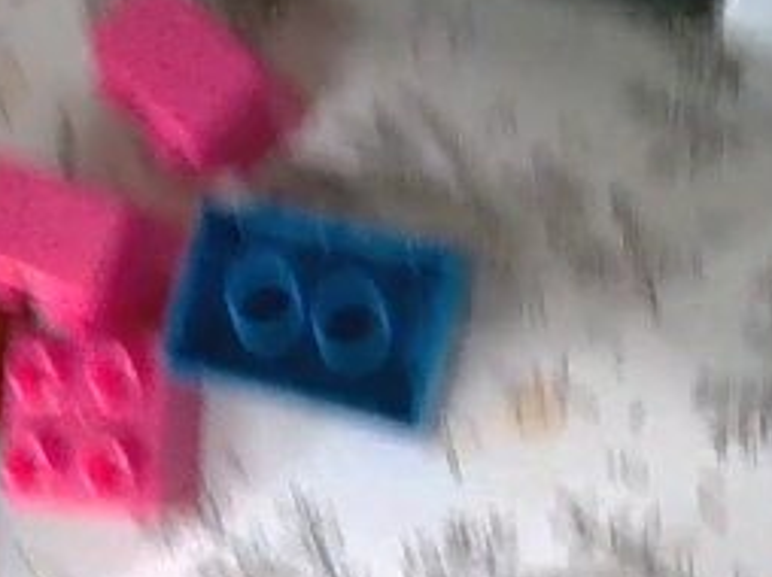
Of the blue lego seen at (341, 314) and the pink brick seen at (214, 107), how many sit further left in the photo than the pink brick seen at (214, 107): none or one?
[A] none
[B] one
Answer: [A]
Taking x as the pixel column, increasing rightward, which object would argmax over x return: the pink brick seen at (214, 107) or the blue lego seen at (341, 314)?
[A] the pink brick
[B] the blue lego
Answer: [B]
